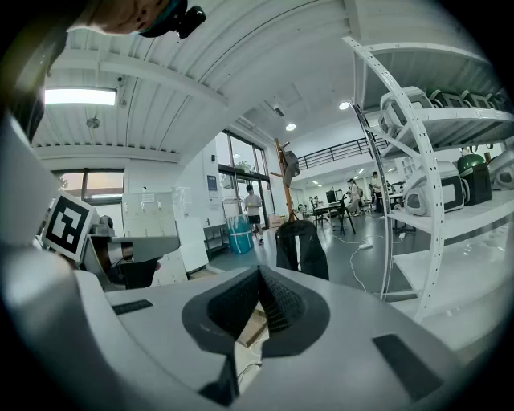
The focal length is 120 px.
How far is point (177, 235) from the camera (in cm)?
201.3
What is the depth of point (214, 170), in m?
3.379
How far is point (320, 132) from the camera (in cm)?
535.9
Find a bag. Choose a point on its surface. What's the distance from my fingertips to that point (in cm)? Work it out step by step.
Where the fingertips would meet: at (251, 262), depth ≈ 10.7 cm
Bag: at (304, 250), depth ≈ 65.9 cm
Forward = object depth - fingertip depth = 65.9 - 10.7 = 55.2 cm
Right of the fingertips ≈ 27.5 cm
Down from the fingertips ≈ 20.4 cm
Straight-line distance = √(forward² + right² + down²) = √(55.2² + 27.5² + 20.4²) = 65.0 cm
